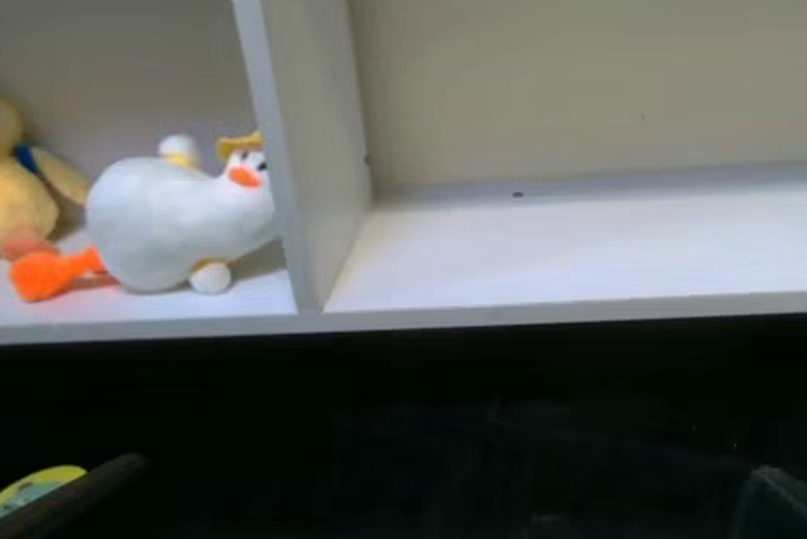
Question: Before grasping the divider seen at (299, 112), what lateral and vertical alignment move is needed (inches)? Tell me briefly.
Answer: About 3.1in to the left and 0.2in up.

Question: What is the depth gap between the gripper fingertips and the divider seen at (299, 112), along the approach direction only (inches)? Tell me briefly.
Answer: Around 9.2in forward.

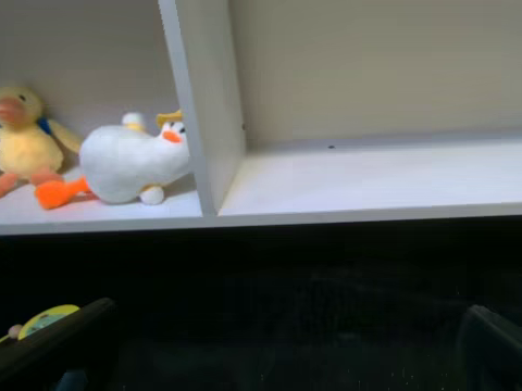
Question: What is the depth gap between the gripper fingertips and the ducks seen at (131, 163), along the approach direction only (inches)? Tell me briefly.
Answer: Around 8.9in forward.

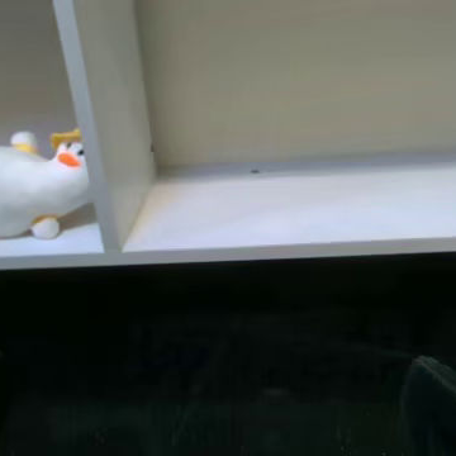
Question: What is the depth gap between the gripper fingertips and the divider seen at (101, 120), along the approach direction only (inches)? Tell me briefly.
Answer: Around 8.8in forward.

